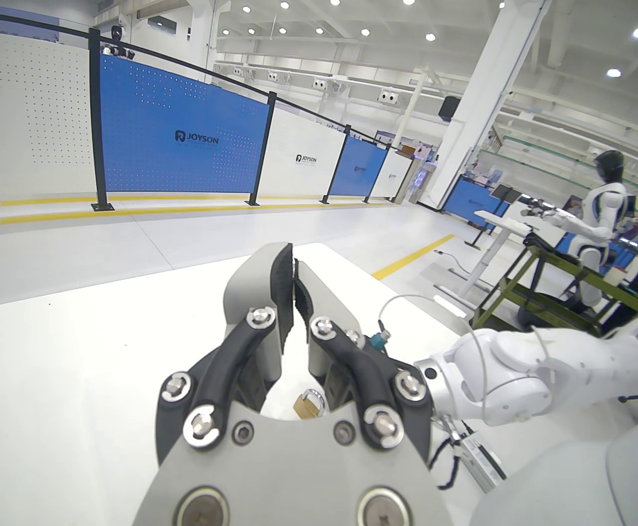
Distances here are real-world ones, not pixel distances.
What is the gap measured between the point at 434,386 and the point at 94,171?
2286 mm

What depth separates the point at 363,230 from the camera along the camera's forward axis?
10.453 feet

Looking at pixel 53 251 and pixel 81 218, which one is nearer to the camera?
pixel 53 251

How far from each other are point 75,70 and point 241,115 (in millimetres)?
1228

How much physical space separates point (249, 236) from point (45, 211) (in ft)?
4.61

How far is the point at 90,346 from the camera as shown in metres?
0.34

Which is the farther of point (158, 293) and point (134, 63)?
point (134, 63)

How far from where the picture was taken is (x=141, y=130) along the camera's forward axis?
1.70 metres

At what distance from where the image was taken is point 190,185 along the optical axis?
7.155 feet

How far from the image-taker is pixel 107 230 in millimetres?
1538

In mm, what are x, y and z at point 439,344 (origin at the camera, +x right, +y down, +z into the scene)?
(349, 200, 593)

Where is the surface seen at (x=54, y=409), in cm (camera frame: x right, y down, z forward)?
(-30.2, 17.5, 26.0)

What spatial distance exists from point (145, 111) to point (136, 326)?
6.408ft

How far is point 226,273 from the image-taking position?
58.8 cm

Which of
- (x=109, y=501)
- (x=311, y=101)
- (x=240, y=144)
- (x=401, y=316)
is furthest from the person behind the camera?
(x=311, y=101)

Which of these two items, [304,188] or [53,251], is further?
[304,188]

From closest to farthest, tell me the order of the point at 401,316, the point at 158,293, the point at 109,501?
the point at 109,501, the point at 158,293, the point at 401,316

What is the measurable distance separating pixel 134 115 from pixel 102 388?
2.03m

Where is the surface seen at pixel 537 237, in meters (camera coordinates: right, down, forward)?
(1.504, -0.179, 1.437)

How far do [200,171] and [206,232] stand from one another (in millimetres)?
687

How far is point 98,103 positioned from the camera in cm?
144.5

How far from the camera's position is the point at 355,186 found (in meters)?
4.09

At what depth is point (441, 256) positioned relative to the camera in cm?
326.6
